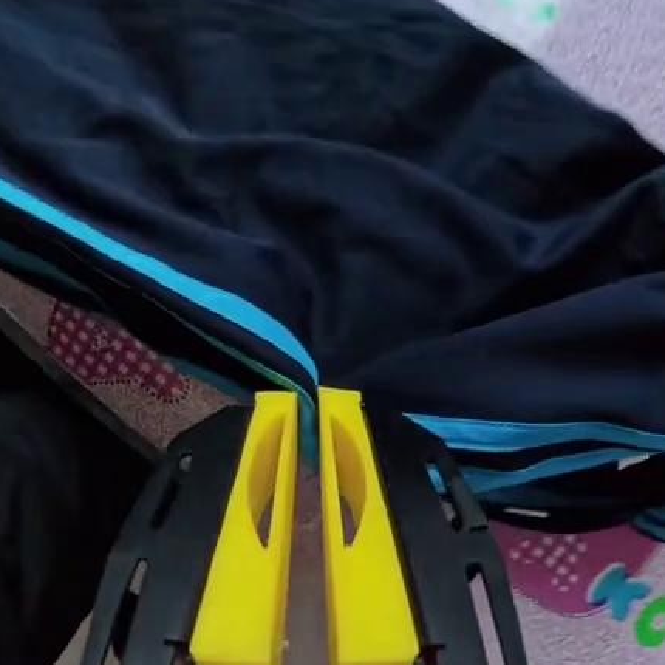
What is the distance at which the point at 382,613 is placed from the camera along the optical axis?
0.06 m

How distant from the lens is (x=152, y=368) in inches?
7.25

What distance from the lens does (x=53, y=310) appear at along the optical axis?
0.19 metres

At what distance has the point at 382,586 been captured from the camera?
64 millimetres
